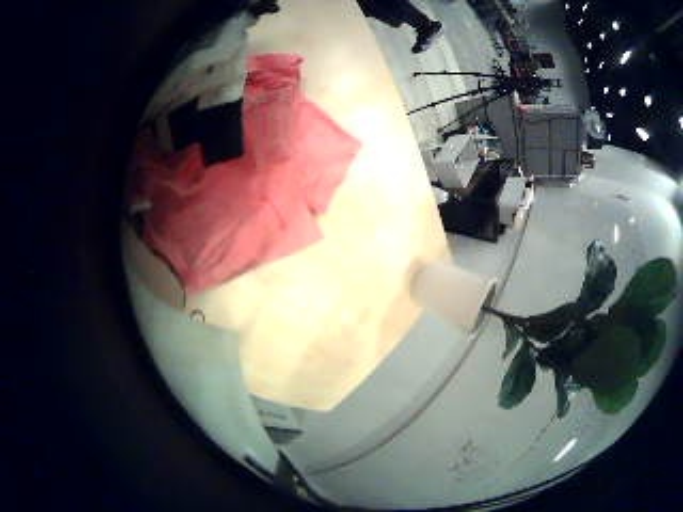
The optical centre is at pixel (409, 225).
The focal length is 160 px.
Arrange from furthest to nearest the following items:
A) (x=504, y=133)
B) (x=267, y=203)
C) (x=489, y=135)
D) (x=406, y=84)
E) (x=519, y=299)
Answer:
(x=504, y=133) > (x=489, y=135) > (x=406, y=84) > (x=519, y=299) > (x=267, y=203)

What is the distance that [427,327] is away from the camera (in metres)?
0.89

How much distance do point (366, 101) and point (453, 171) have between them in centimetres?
101.2

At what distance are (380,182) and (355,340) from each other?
0.41 meters

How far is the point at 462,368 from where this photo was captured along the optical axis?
64.5 cm

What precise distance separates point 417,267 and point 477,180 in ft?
3.66

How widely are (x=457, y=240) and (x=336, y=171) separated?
1330 mm

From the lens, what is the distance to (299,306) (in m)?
0.25

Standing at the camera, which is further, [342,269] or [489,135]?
[489,135]

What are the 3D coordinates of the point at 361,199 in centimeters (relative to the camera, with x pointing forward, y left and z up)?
(31.0, 9.6, 5.2)

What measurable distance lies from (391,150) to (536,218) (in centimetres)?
147.8

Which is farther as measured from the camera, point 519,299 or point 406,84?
point 406,84

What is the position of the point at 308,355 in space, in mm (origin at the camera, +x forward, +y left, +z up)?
(262, 235, -300)

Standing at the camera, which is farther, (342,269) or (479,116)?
(479,116)

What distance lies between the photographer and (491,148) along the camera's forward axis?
60.66 inches

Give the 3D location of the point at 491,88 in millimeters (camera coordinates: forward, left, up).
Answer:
(801, -565, 943)

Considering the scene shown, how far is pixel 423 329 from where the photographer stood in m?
0.89

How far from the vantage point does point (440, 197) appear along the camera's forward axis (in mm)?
1132

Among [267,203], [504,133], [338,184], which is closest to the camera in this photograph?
[267,203]

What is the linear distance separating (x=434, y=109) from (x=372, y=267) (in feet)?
5.49

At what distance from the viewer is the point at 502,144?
1702 millimetres

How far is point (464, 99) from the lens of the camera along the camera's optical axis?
64.48 inches

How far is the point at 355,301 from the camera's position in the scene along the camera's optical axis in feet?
1.11
